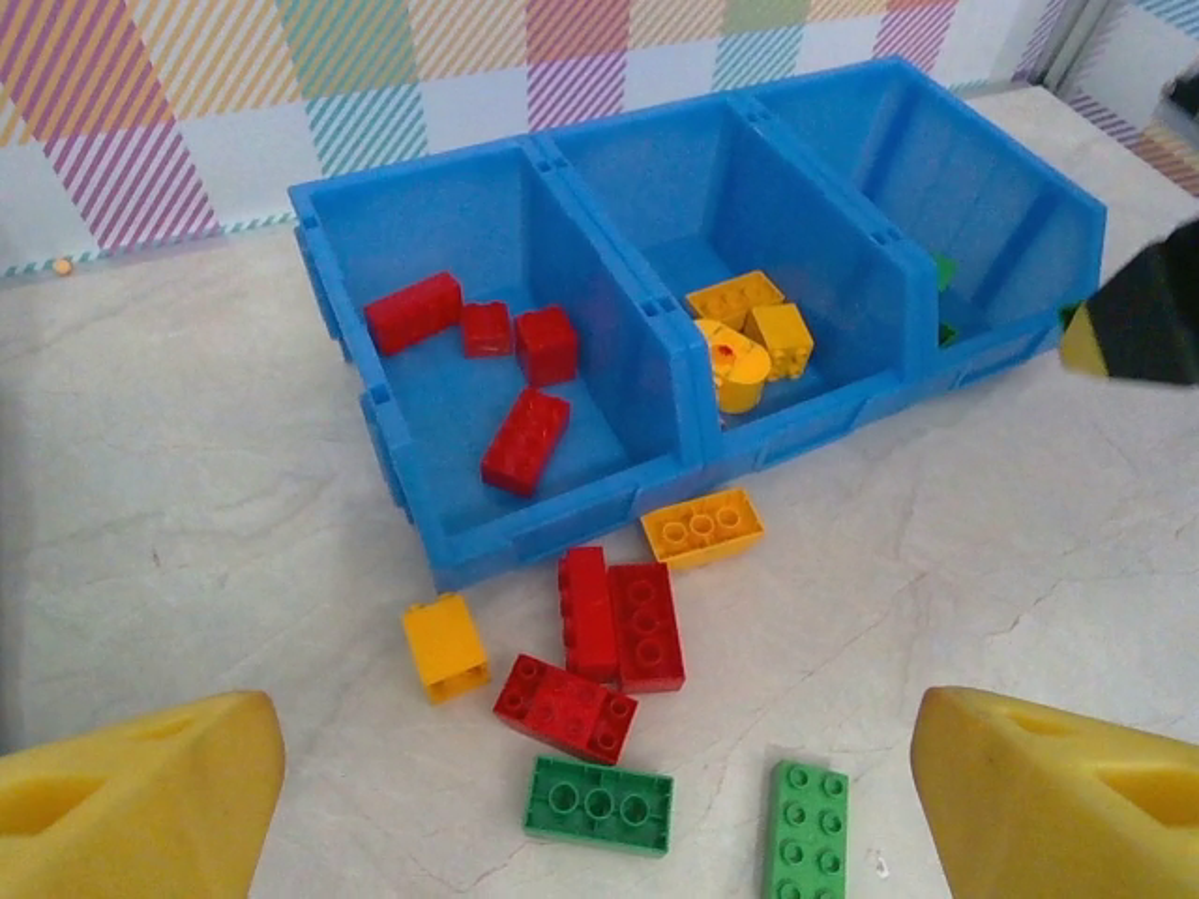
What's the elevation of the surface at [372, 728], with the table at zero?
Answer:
Approximately 0 mm
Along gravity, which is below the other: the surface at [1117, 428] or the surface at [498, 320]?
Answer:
The surface at [1117, 428]
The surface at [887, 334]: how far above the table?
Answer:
Approximately 73 mm
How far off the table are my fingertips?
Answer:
Approximately 280 mm
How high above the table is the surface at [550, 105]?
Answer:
Approximately 42 mm
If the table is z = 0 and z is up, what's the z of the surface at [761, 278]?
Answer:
Approximately 30 mm
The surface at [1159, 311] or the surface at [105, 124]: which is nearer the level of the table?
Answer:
The surface at [105, 124]
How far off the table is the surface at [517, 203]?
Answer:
Approximately 75 mm
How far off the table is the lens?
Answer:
Approximately 376 mm
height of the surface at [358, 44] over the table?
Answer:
Approximately 112 mm
